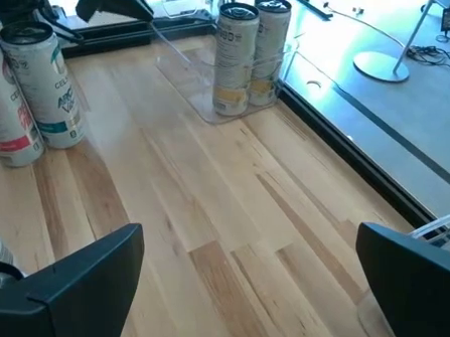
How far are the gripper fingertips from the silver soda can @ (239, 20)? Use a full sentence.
Right now, the silver soda can @ (239, 20) is 0.386m from the gripper tips.

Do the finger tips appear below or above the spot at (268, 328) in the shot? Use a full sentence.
In the shot, the finger tips are above the spot at (268, 328).

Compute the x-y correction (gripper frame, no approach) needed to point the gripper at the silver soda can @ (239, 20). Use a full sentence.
To line the gripper up with the silver soda can @ (239, 20) in its own frame, it should move 0.009m to the right and 0.101m up.

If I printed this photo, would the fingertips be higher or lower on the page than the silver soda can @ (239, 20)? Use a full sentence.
The fingertips are lower in the photo.

